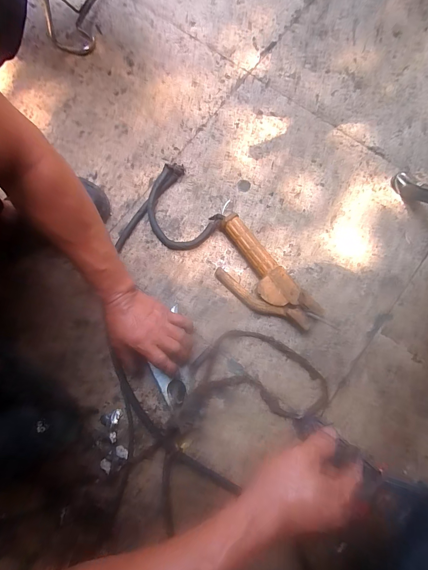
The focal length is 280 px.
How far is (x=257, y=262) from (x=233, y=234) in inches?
2.57

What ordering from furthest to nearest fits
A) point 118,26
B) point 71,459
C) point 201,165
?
point 118,26, point 201,165, point 71,459

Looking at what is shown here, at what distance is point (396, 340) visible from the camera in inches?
19.14

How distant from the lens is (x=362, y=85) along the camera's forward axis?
55.9 cm

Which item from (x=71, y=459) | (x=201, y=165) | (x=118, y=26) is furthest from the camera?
(x=118, y=26)

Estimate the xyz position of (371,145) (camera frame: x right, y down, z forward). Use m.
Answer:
(0.304, -0.270, 0.542)

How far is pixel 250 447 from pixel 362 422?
0.628 feet

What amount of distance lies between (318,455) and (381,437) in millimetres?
275

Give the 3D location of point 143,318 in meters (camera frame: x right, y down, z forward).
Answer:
(-0.101, 0.048, 0.401)

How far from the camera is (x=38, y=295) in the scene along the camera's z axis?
511 mm

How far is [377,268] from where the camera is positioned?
508mm

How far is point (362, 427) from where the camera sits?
463mm

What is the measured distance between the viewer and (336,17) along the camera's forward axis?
57.8 centimetres

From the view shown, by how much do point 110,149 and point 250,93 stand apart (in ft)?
0.992

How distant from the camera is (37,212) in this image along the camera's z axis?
12.10 inches

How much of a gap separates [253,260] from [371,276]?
21.9 centimetres

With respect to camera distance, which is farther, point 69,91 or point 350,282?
point 69,91

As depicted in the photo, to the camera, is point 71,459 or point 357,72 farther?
point 357,72

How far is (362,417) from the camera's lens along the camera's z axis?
46.7 cm

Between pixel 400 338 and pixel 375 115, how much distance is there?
429 mm

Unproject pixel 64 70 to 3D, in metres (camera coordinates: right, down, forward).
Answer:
(-0.313, -0.452, 0.588)

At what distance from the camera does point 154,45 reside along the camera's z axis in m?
0.596
